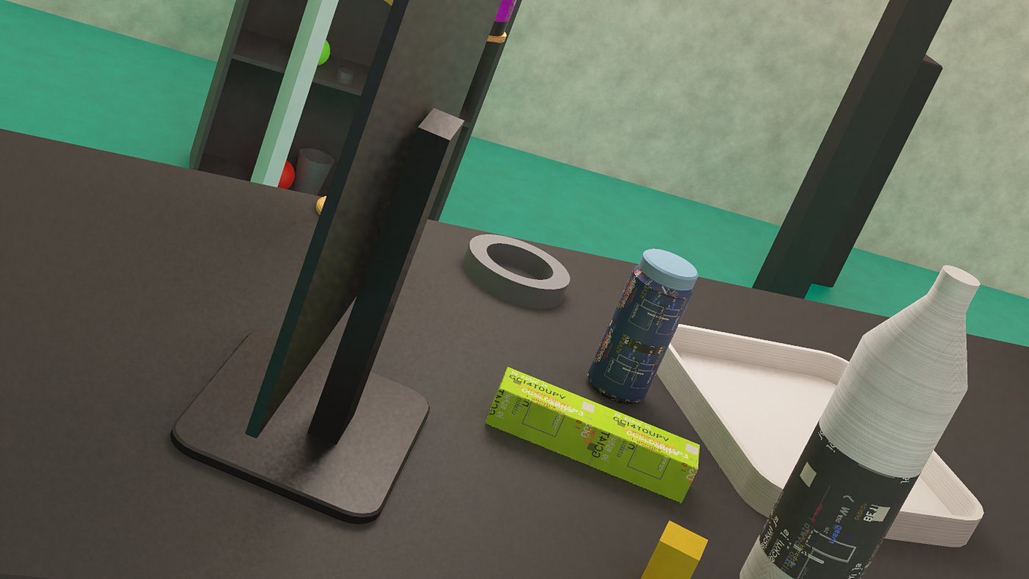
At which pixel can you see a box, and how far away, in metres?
(594,435), 1.342 metres

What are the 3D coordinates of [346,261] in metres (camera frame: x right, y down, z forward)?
(-0.113, -0.019, 1.035)

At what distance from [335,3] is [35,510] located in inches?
79.70

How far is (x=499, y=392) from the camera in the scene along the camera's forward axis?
1.340 meters

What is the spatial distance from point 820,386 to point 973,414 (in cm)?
22.5

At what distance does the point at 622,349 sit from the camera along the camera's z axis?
1458 millimetres

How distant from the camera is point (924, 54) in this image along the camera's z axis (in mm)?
3122

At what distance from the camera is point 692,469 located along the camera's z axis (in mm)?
1340

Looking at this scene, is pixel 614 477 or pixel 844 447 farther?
pixel 614 477

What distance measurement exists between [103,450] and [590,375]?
528mm

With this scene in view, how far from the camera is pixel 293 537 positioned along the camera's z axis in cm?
110.6

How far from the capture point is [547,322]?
158.8 cm

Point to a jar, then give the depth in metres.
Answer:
(642, 326), 1.444 metres

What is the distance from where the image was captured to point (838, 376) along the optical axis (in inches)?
67.23

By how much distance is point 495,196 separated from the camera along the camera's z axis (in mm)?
3778

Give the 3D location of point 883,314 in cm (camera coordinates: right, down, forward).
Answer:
(96.6, 6.6, 403.7)

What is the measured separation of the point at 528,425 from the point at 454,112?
281 millimetres

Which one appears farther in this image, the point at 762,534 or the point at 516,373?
the point at 516,373

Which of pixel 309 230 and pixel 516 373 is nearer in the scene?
pixel 516 373
